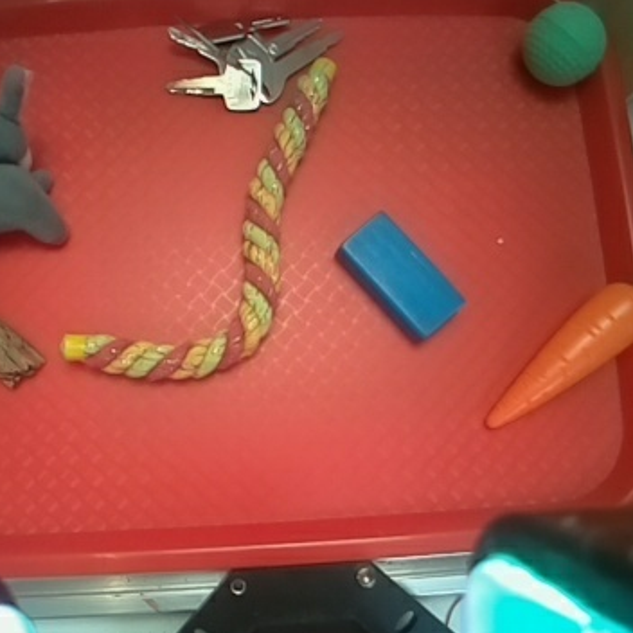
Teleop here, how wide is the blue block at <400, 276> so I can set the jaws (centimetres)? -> around 3.5 centimetres
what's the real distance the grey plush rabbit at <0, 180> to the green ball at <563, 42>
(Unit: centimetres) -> around 31.2 centimetres
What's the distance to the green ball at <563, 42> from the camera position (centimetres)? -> around 30.6 centimetres
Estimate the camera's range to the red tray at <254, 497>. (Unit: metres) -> around 0.314 metres
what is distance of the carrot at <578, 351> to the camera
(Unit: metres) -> around 0.306 metres
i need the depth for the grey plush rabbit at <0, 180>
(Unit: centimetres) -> around 30.7 centimetres
